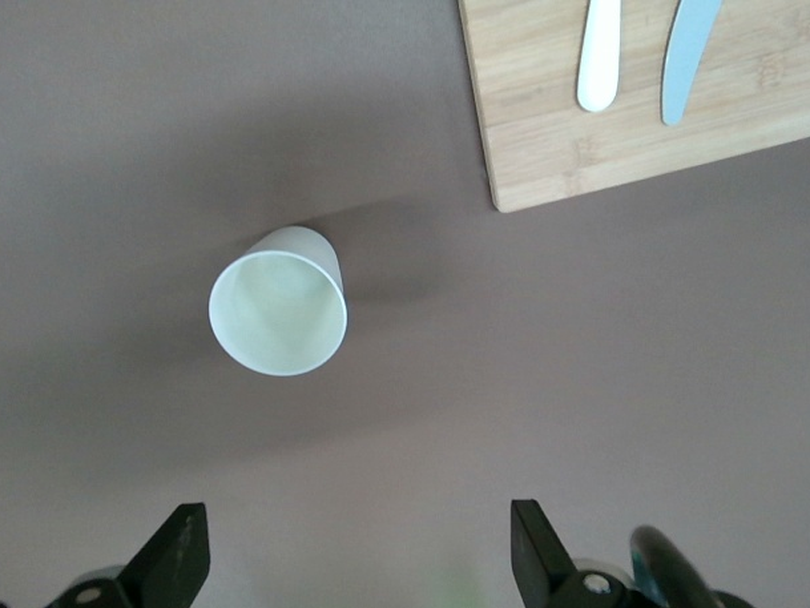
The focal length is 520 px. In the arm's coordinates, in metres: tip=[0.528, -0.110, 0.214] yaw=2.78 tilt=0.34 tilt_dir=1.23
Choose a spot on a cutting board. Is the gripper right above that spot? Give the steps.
Cutting board: pixel (551, 152)
Going straight down, the gripper lands at: (370, 267)
Gap right in the image ≈ 0.113 m
Gap up in the image ≈ 0.078 m
Image right, in the arm's axes = (cos(yaw), sin(yaw)) = (cos(2.78), sin(2.78)) = (-0.935, 0.354)
Image up, in the arm's axes = (-sin(yaw), cos(yaw)) = (-0.354, -0.935)
Move = gap right · image right + gap up · image up = 0.113 · (-0.935, 0.354) + 0.078 · (-0.354, -0.935) = (-0.133, -0.033) m
Target = tip + move = (0.528, -0.110) + (-0.133, -0.033) = (0.395, -0.143) m
Distance to move = √((-0.133)² + (-0.033)²) = 0.137 m
Lined up (within 0.02 m)? 0.137 ≥ 0.02, so no
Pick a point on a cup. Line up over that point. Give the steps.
Cup: pixel (278, 313)
Going straight down, the gripper lands at: (370, 267)
Gap right in the image ≈ -0.061 m
Gap up in the image ≈ -0.020 m
Image right, in the arm's axes = (cos(yaw), sin(yaw)) = (cos(2.78), sin(2.78)) = (-0.935, 0.354)
Image up, in the arm's axes = (-sin(yaw), cos(yaw)) = (-0.354, -0.935)
Move = gap right · image right + gap up · image up = -0.061 · (-0.935, 0.354) + (-0.020) · (-0.354, -0.935) = (0.064, -0.003) m
Target = tip + move = (0.528, -0.110) + (0.064, -0.003) = (0.592, -0.113) m
Distance to move = √(0.064² + (-0.003)²) = 0.064 m
Lined up before moving (within 0.02 m)? 0.064 ≥ 0.02, so no
